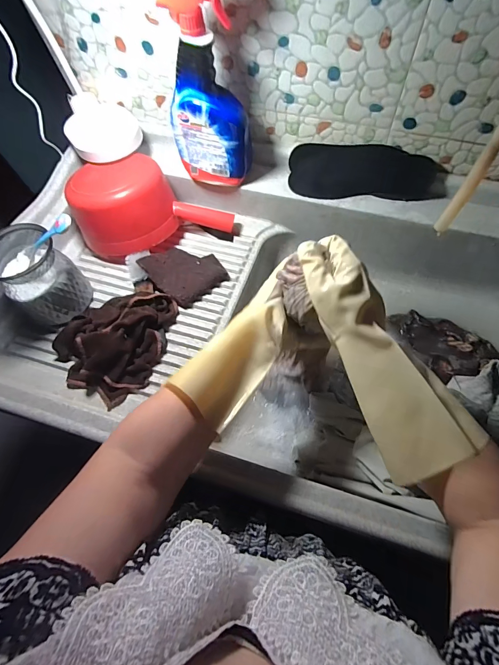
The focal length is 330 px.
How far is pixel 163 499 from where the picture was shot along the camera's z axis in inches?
12.20

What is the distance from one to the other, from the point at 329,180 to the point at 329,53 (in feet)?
0.551

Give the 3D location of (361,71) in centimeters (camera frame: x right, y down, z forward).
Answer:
(15.9, -36.7, 46.5)

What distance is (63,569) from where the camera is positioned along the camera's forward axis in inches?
8.23

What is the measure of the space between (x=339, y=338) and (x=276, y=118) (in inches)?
17.05

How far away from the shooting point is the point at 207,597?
0.721ft

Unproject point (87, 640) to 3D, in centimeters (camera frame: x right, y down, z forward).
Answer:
(-8.3, 15.9, 17.7)

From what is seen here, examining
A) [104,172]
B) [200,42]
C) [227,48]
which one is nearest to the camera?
[200,42]

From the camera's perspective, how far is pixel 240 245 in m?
0.640

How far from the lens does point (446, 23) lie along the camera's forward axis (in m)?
0.389

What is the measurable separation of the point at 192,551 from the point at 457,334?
58.9 cm

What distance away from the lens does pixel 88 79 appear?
625 millimetres

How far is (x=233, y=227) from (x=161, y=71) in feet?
0.894

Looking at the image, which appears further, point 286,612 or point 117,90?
point 117,90

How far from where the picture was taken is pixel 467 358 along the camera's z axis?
0.587 meters

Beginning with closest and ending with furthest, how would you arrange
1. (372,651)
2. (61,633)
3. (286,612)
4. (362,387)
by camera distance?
(61,633) < (372,651) < (286,612) < (362,387)

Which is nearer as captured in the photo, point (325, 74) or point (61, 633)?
point (61, 633)

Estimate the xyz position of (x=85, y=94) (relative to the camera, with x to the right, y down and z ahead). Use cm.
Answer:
(-29.2, -42.7, 62.2)

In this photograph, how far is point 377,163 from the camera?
551mm

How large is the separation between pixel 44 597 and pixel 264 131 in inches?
26.21

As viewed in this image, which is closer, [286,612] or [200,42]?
[286,612]

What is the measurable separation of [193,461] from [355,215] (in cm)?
47.7

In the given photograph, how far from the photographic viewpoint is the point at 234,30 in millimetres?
473
